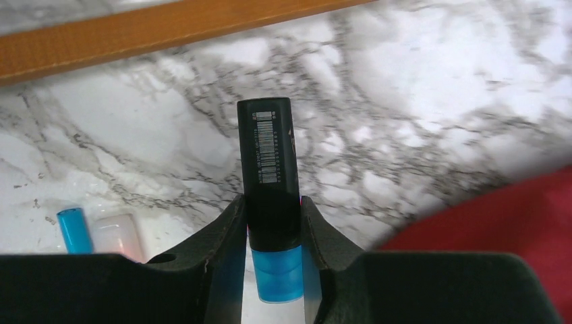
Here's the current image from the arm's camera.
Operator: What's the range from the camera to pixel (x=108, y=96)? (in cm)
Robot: ~17.1 cm
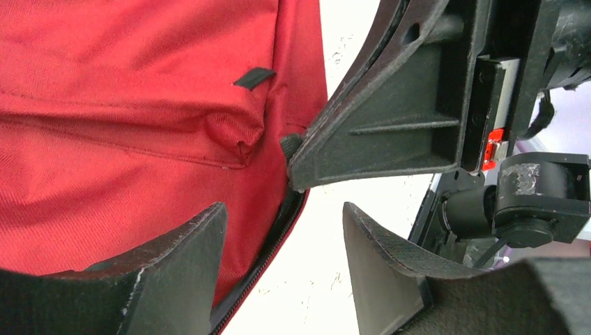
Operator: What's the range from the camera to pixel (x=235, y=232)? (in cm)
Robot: ~23.1 cm
